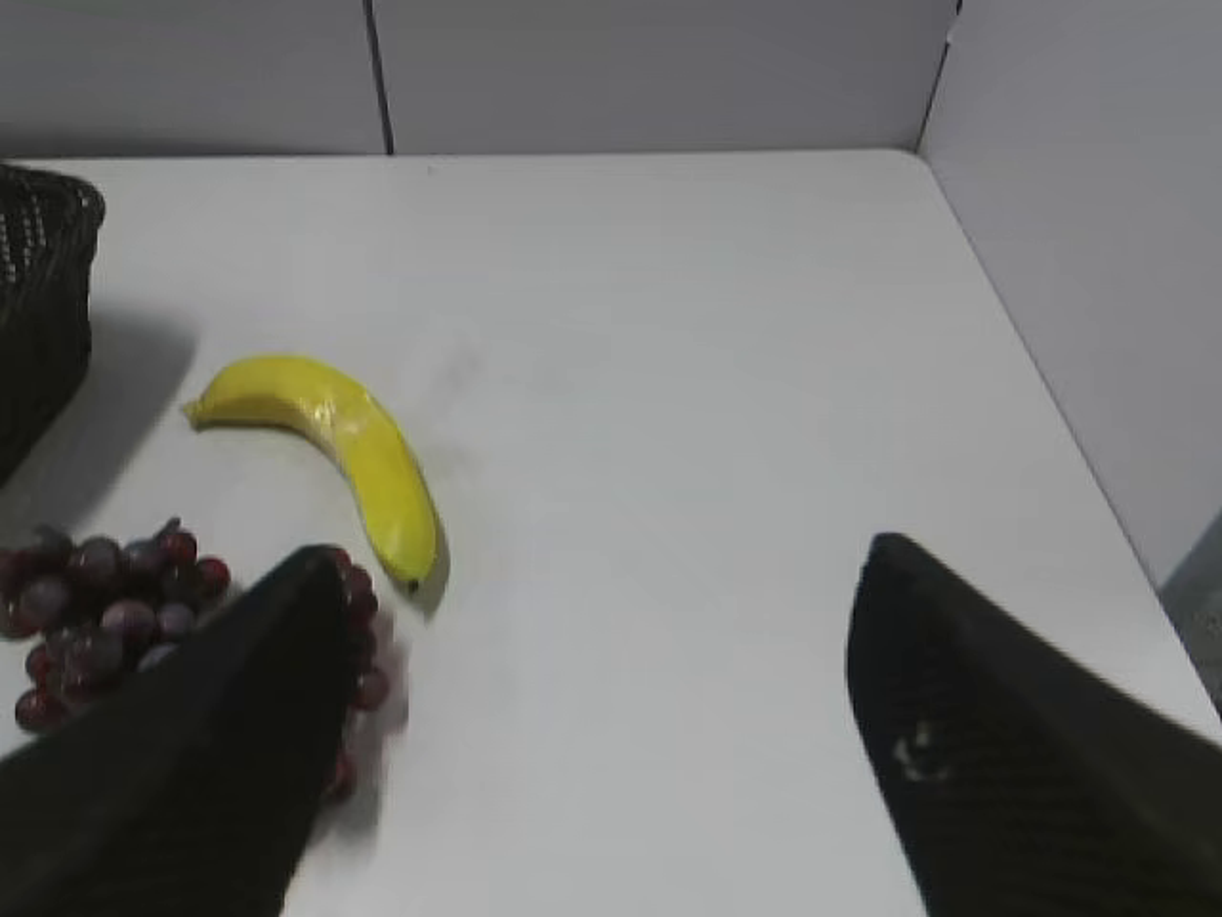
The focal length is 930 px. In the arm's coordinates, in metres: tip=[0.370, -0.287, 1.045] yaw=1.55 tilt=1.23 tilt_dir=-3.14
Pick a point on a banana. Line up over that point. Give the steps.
Banana: at (344, 453)
Where the gripper would land: below the image
Offset right in the image ≈ -0.145 m
Offset up in the image ≈ 0.267 m
Image right, in the arm's axes = (cos(yaw), sin(yaw)) = (cos(1.55), sin(1.55)) = (0.021, 1.000)
Image up, in the arm's axes = (-sin(yaw), cos(yaw)) = (-1.000, 0.021)
Move = offset right * image right + offset up * image up = -0.145 * (0.021, 1.000) + 0.267 * (-1.000, 0.021) = (-0.270, -0.139) m
Goal = tip + move = (0.370, -0.287) + (-0.270, -0.139) = (0.100, -0.426) m
Length of the move = sqrt((-0.270)^2 + (-0.139)^2) = 0.304 m
Lined up to begin with (within 0.02 m)? 0.304 >= 0.02, so no
